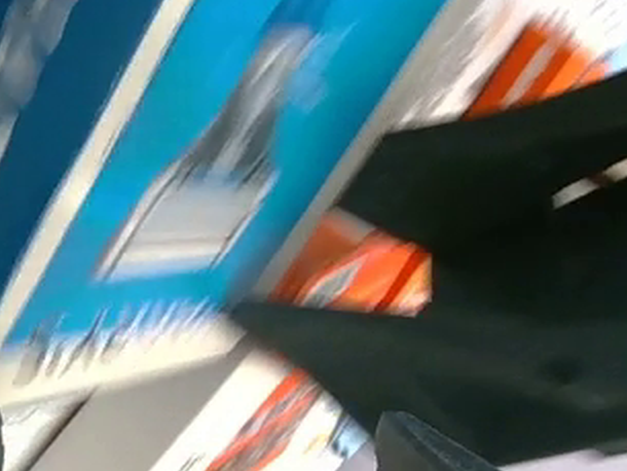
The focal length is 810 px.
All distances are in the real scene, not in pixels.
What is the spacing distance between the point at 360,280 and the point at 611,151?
4.98 inches

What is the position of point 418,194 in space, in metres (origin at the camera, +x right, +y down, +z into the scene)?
(0.030, -0.012, 0.250)

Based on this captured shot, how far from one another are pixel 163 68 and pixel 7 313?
0.049 m

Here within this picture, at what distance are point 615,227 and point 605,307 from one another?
0.025m

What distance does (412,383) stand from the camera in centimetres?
21.5

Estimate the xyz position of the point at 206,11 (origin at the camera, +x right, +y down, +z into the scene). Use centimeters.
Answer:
(-1.7, -3.5, 12.9)

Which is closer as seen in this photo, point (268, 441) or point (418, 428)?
point (418, 428)

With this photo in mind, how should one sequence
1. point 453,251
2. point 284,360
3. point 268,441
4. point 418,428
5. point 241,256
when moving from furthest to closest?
point 268,441
point 453,251
point 284,360
point 241,256
point 418,428

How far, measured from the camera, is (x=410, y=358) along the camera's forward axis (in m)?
0.207

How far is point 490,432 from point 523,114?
88 mm

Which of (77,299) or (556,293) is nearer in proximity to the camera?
(77,299)

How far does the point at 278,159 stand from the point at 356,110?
0.028 metres

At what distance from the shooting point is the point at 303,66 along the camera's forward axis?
0.166 metres

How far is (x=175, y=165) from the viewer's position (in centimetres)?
15.0

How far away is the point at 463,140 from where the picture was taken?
0.234 m

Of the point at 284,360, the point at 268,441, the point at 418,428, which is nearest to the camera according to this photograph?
the point at 418,428

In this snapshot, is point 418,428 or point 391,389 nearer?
point 418,428

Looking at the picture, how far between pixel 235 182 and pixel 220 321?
0.054 meters

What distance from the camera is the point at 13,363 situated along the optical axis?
0.469ft

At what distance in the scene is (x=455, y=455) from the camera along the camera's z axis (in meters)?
0.116

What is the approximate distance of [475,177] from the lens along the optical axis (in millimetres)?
242

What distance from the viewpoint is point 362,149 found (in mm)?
216

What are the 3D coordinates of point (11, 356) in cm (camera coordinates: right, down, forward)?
(-5.5, 2.2, 14.1)
